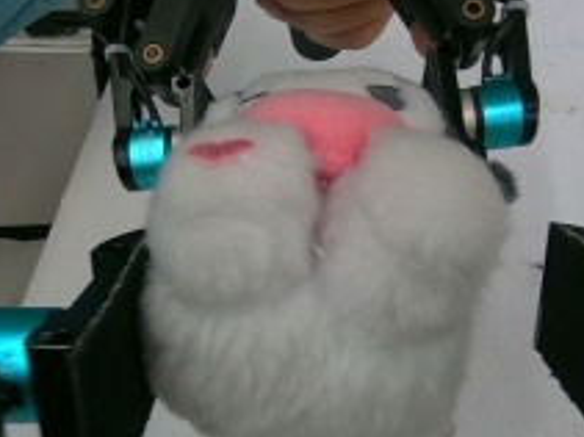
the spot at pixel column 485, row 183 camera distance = 3 inches.
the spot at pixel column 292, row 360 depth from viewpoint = 3 inches.
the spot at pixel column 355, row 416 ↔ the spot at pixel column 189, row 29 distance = 4 inches.
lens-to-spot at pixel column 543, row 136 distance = 14 inches.
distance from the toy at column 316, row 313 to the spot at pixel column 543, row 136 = 12 inches.
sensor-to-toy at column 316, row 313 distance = 3 inches.
